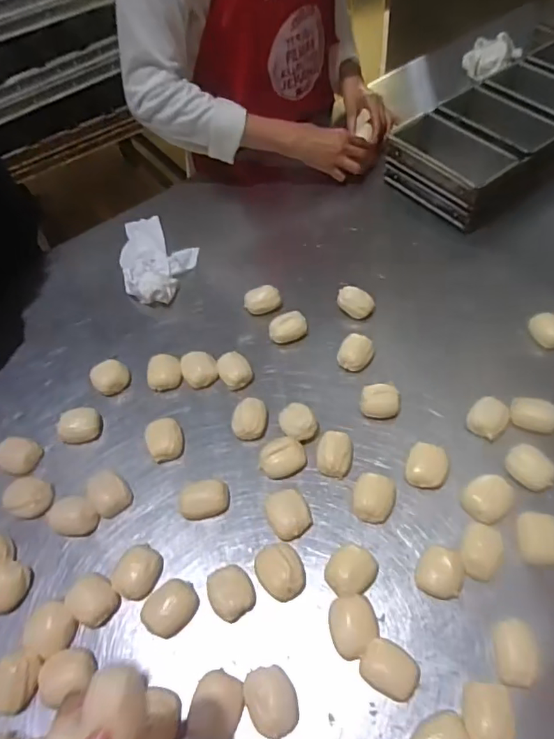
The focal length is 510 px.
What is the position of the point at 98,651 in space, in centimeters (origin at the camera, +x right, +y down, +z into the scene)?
(-19.7, 31.5, 56.7)

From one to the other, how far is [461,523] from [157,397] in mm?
449

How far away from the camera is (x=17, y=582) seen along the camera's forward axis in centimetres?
60.9

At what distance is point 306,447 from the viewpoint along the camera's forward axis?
0.68 meters

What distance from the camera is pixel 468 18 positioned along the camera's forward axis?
1.78 metres

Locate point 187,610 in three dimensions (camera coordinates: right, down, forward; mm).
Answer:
(-100, 273, 572)

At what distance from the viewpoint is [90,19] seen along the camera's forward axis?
5.182ft

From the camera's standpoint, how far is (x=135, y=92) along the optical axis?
90.8 cm

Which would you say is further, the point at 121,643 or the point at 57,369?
the point at 57,369

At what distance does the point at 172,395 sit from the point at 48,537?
242 millimetres

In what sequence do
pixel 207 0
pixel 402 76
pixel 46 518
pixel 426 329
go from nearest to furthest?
pixel 46 518, pixel 426 329, pixel 207 0, pixel 402 76

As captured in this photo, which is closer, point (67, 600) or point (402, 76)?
point (67, 600)

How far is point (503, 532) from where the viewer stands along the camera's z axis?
1.907ft

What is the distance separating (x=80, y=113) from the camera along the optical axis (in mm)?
1711

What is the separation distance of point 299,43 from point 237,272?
0.46 meters

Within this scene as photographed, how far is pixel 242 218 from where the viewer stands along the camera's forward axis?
1.13m

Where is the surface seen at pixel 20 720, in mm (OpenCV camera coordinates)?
(-266, 366, 534)

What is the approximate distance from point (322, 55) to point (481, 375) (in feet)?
2.57

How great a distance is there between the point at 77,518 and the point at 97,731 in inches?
13.50

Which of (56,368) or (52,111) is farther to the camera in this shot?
(52,111)

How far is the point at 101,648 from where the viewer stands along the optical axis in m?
0.57

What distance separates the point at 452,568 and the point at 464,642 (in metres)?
0.07

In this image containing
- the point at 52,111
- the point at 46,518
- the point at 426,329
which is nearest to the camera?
the point at 46,518
